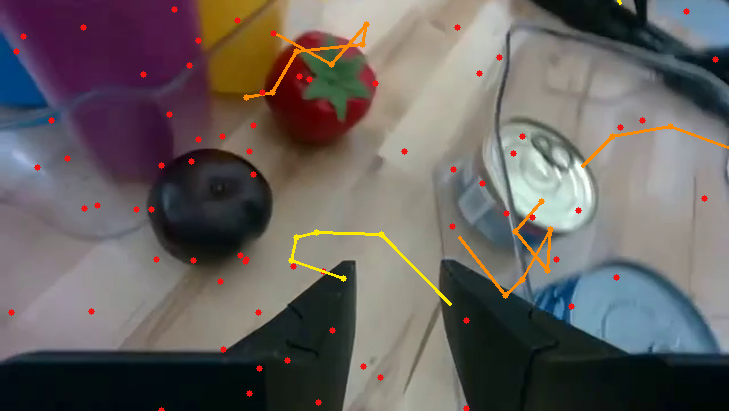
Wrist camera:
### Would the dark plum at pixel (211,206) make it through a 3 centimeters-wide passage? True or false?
false

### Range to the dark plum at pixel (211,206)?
approximately 16.3 centimeters

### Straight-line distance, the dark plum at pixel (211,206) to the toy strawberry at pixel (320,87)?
approximately 9.0 centimeters

